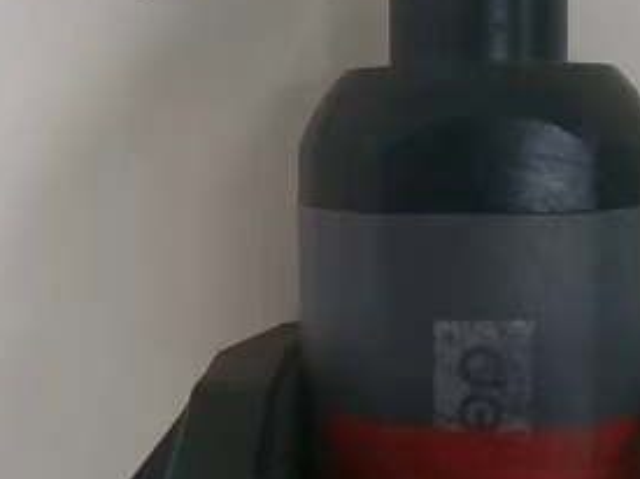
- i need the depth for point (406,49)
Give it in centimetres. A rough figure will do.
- 8 centimetres.
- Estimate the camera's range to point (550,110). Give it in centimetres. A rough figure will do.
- 7 centimetres.
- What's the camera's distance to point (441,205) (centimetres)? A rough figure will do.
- 7 centimetres.
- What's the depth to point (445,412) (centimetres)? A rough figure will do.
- 7 centimetres.
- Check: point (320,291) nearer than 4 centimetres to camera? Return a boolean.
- False
